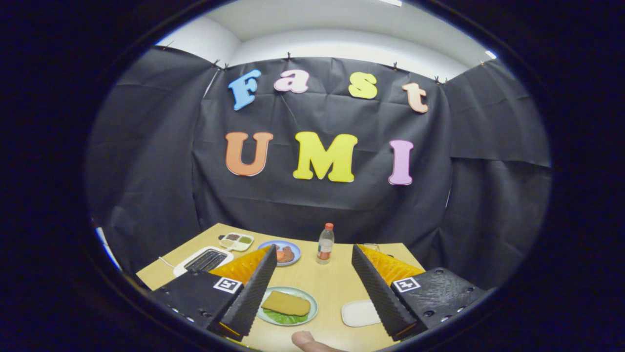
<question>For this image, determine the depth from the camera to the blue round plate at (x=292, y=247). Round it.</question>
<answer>I'd estimate 70 cm.</answer>
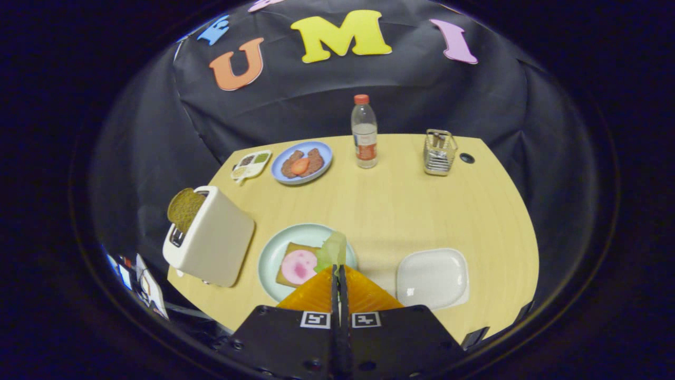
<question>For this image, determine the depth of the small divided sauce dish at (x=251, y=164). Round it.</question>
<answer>I'd estimate 59 cm.</answer>
